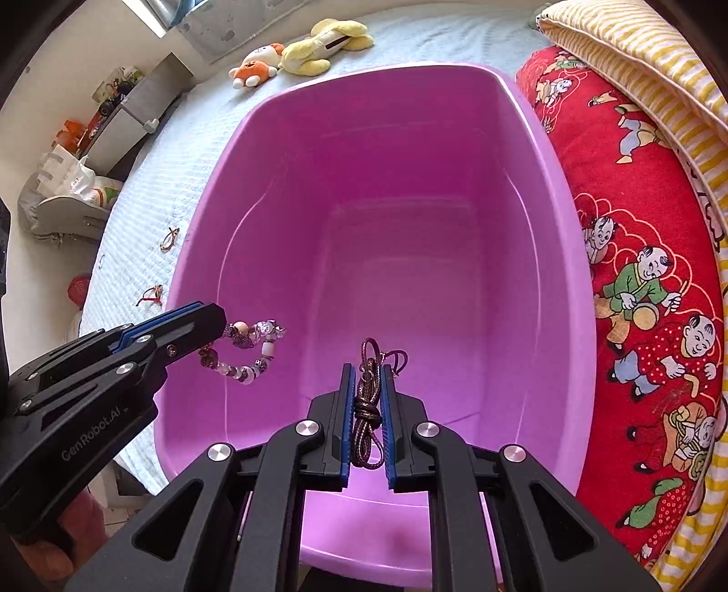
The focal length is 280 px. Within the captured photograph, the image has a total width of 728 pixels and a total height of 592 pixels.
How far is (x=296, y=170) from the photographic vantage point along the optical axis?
0.916ft

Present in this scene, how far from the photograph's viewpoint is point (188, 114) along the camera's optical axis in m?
0.688

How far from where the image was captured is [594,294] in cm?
12.5

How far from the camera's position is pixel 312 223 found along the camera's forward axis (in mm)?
332

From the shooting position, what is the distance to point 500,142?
18.0 cm

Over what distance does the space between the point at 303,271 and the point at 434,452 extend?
0.281 meters

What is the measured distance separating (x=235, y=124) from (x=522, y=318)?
0.734 meters

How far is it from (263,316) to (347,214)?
18.2 cm

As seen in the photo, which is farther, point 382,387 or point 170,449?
point 170,449

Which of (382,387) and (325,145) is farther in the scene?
(325,145)

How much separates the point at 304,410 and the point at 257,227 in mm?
206

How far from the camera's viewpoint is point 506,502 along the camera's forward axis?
0.053m

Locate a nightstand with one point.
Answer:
(132, 119)

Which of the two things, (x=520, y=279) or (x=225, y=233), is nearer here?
(x=520, y=279)

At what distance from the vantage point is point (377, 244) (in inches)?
13.15

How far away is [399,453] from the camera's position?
7.1 cm

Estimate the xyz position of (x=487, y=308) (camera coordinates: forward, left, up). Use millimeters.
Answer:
(270, -125, 2)

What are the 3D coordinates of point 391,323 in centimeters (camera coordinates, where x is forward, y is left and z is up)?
(30.5, -2.8, -1.3)

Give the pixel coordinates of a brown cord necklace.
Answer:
(366, 410)

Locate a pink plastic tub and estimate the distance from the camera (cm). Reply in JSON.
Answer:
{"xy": [564, 228], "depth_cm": 10.5}
